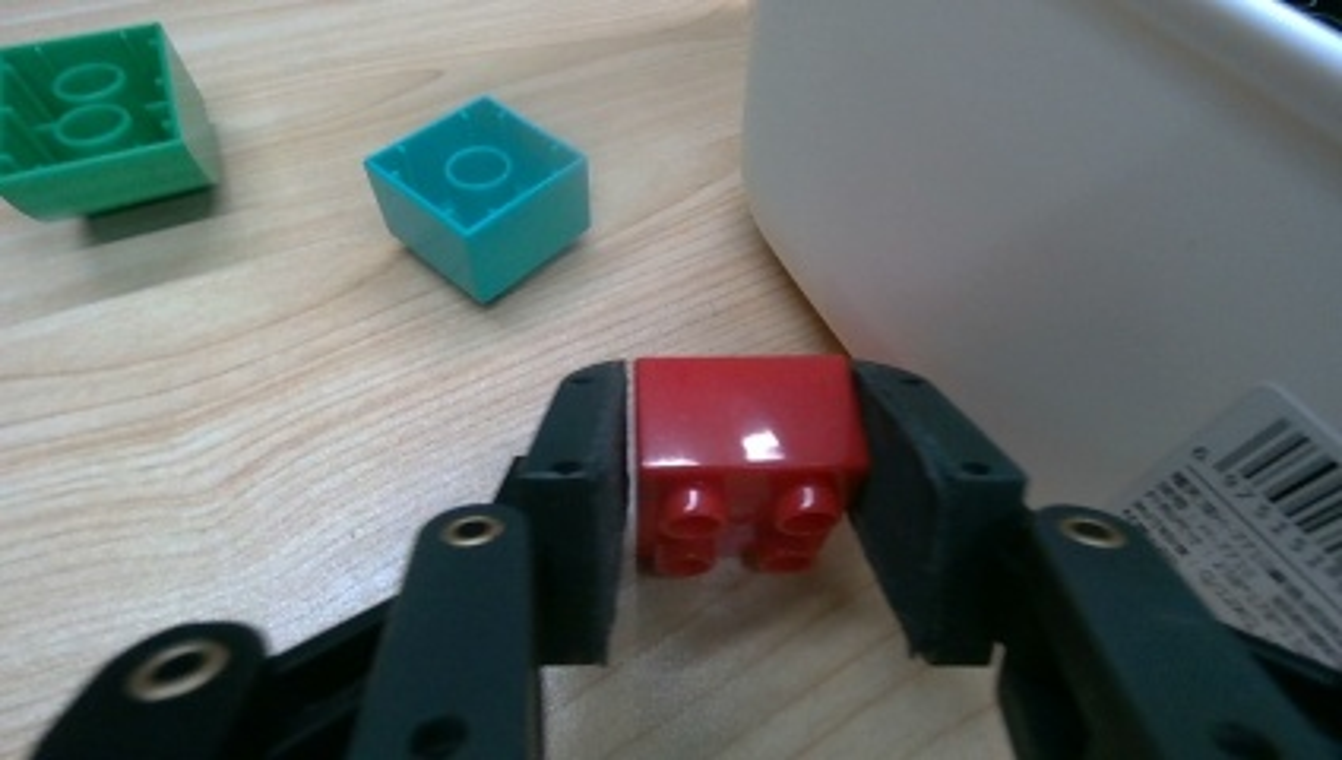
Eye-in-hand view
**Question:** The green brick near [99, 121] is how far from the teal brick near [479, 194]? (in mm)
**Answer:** Approximately 82 mm.

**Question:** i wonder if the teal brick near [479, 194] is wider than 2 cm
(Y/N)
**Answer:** Y.

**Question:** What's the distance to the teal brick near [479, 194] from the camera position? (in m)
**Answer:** Maybe 0.134 m.

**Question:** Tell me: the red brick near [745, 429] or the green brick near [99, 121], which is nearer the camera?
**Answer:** That would be the red brick.

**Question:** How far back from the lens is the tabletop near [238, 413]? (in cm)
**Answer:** Estimated at 12.6 cm.

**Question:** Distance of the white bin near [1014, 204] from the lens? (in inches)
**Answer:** Depth: 3.1 in.

